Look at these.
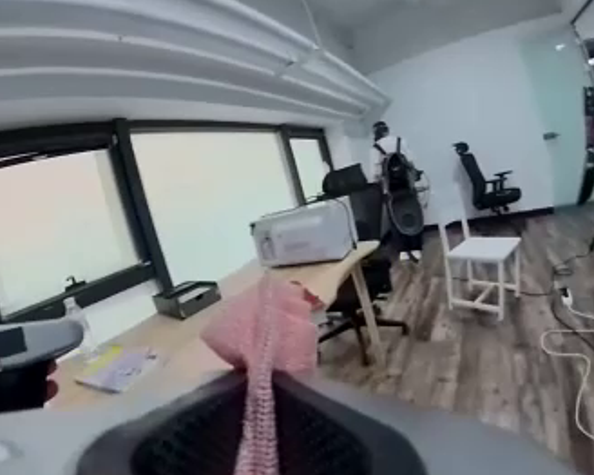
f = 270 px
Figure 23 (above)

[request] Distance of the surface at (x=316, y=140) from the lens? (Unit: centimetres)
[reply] Approximately 344 cm.
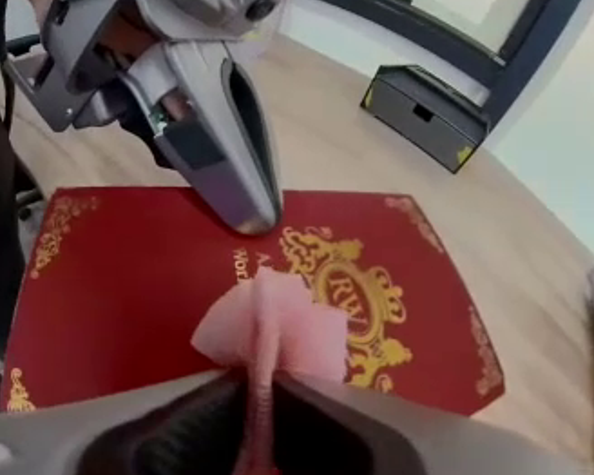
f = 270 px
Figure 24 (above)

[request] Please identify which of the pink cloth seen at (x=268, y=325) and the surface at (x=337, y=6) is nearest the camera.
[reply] The pink cloth seen at (x=268, y=325) is closer.
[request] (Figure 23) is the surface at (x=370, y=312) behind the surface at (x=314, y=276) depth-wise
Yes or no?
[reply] yes
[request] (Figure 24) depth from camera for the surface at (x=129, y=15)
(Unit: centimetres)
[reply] About 7 cm from the camera.
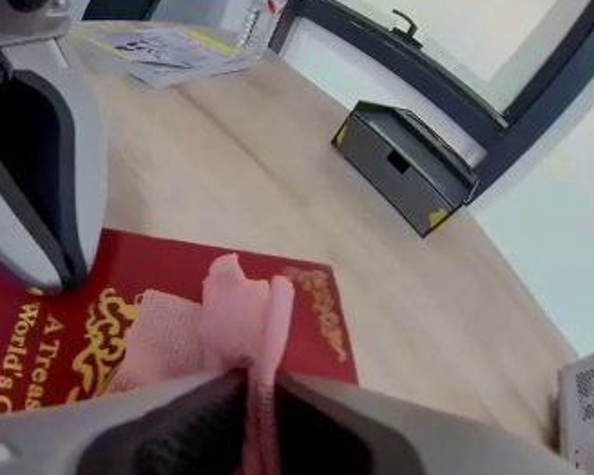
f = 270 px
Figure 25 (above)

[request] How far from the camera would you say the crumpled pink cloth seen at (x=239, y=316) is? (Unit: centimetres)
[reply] The camera is 12 cm from the crumpled pink cloth seen at (x=239, y=316).
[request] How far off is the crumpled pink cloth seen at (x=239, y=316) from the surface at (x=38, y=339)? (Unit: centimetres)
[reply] About 9 cm apart.
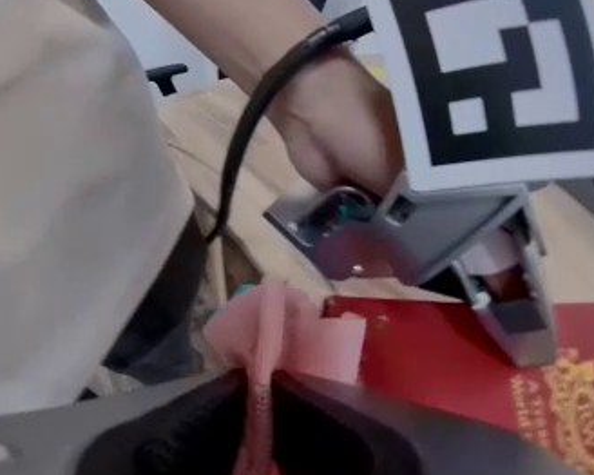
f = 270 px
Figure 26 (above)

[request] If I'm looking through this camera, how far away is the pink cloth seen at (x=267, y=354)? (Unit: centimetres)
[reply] 9 cm or so.
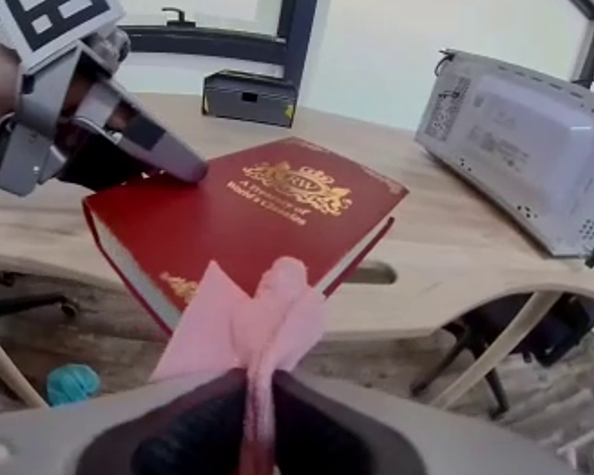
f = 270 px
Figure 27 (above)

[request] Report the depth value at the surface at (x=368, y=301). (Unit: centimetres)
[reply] About 23 cm.
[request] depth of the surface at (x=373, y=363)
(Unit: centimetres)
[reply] It's roughly 101 cm from the lens.
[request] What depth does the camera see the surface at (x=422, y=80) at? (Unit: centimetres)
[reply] Roughly 115 cm.
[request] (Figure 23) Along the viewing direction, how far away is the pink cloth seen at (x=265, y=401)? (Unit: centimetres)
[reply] That's 10 cm.
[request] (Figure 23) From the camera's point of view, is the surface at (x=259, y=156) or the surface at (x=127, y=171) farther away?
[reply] That's the surface at (x=259, y=156).
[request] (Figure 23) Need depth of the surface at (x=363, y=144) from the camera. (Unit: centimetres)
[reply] Looks like 402 cm.
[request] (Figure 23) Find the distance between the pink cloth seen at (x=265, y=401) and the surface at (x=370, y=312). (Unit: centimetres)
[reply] About 143 cm, straight-line.
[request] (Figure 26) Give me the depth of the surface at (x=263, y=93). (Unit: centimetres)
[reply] Somewhere near 12 cm.
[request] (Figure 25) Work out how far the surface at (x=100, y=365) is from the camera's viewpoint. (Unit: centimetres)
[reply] Looks like 9 cm.
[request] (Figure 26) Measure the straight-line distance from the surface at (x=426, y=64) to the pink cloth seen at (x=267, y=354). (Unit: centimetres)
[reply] About 11 cm, straight-line.
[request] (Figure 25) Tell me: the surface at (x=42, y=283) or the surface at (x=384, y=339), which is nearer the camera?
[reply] The surface at (x=42, y=283) sits closer.
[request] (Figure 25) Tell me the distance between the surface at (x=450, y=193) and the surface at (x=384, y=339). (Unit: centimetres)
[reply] Just about 24 cm.
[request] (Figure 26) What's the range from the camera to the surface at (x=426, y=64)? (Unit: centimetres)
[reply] That's 8 cm.
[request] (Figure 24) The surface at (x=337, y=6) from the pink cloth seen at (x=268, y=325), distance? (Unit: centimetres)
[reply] About 115 cm, straight-line.
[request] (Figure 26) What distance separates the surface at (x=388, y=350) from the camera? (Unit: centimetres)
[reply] 13 cm from the camera.
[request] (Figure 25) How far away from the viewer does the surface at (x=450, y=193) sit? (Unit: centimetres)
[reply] 36 cm or so.
